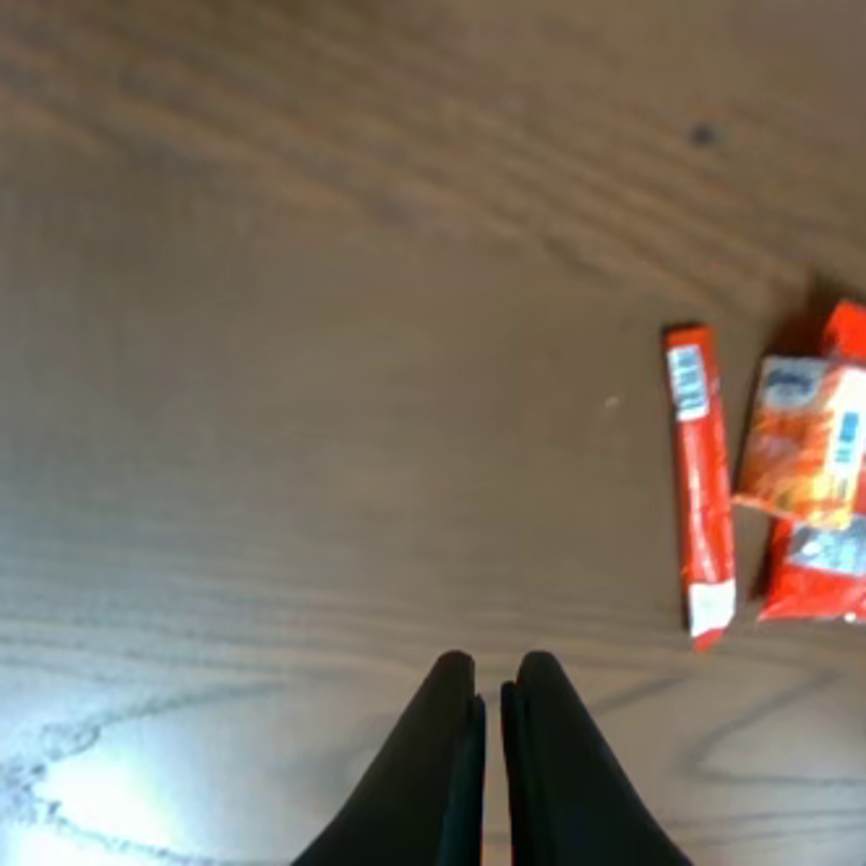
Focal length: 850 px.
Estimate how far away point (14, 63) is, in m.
0.26
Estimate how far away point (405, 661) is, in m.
0.35
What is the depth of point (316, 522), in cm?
32.4
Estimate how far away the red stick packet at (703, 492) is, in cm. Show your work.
Actual size ≈ 15.5 cm
Endpoints: (690, 327), (715, 639)
Size in the image = √((715 − 690)² + (639 − 327)²) = 313 px
Depth = focal length × actual size / size in the image = 850 × 15.5 / 313 = 42.1 cm
